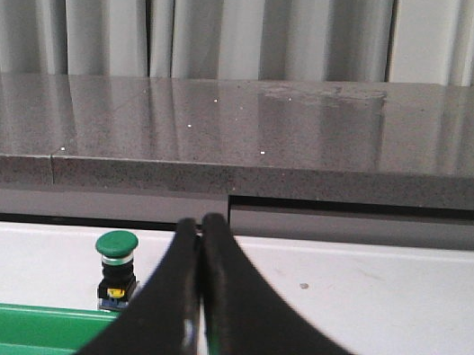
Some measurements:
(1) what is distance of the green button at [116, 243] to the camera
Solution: Roughly 15.8 inches.
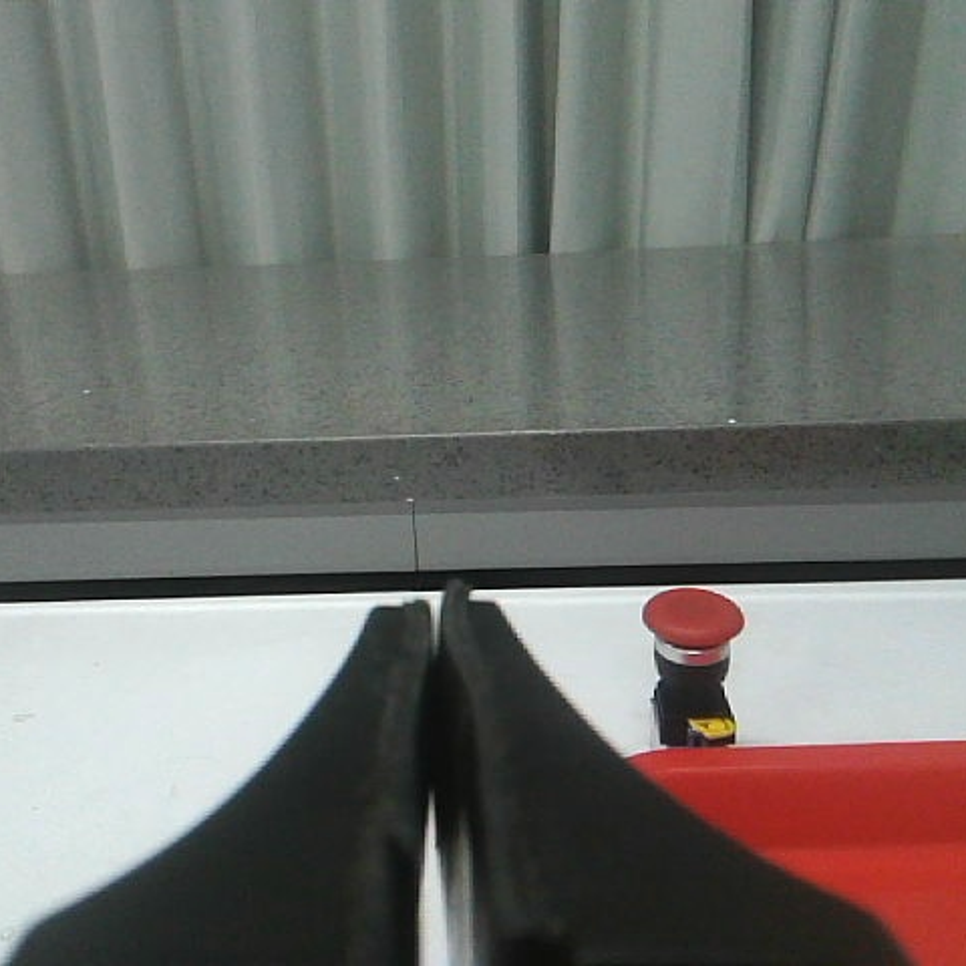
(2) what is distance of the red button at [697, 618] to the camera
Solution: Roughly 15.3 inches.
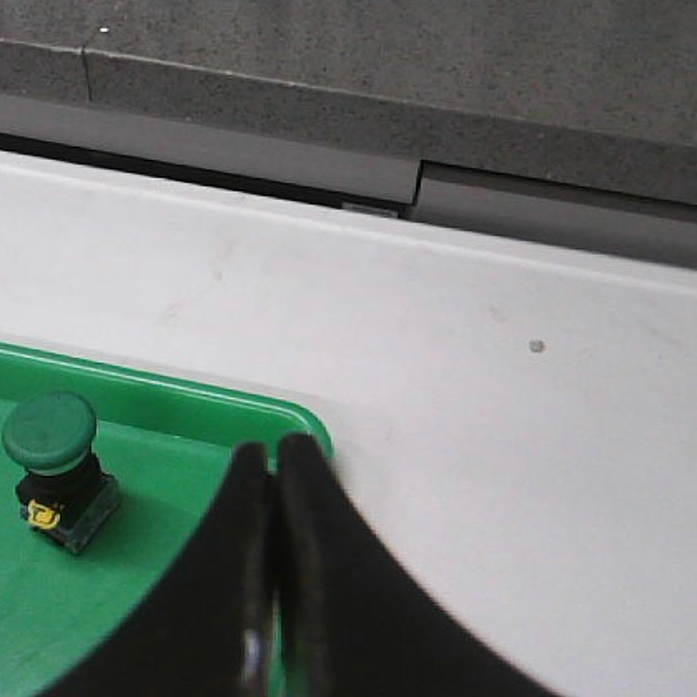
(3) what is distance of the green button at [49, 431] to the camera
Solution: Roughly 13.4 inches.
